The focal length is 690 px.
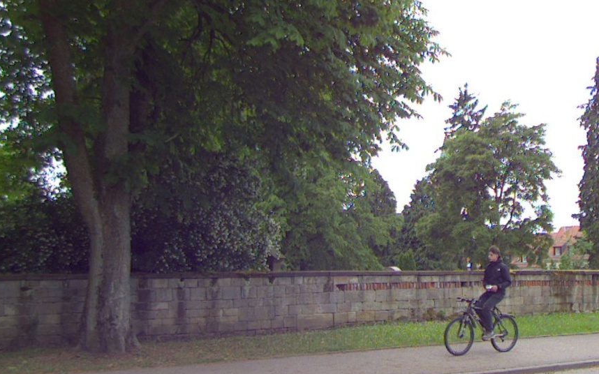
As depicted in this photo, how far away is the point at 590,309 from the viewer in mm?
19588

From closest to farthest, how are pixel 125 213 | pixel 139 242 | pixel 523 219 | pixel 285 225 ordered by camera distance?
1. pixel 125 213
2. pixel 139 242
3. pixel 285 225
4. pixel 523 219

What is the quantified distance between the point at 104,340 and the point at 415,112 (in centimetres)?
717

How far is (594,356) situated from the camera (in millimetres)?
11295

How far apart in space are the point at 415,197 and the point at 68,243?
58639 millimetres

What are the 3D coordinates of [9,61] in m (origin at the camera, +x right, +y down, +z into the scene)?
(-5.82, -2.39, 14.72)

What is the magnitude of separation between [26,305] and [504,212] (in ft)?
174

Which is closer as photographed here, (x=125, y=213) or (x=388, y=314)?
(x=125, y=213)

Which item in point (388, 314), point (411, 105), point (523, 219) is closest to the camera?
point (411, 105)

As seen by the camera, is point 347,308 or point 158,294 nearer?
point 158,294

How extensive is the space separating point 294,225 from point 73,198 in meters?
25.7

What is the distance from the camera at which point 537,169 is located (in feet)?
180

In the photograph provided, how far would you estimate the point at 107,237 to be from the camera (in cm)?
1210

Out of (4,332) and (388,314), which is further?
(388,314)

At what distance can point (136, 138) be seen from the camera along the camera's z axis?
13525 mm

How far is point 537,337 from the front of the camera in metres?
13.5

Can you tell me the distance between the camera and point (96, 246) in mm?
12078

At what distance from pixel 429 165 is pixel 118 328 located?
44158 millimetres

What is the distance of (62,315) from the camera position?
13442 millimetres

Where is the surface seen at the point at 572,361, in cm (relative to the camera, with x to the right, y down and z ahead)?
(458, 280, 1101)

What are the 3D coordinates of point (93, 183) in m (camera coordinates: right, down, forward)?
(-3.50, -0.05, 12.16)

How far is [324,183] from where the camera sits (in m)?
43.7

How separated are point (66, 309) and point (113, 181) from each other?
2899 mm
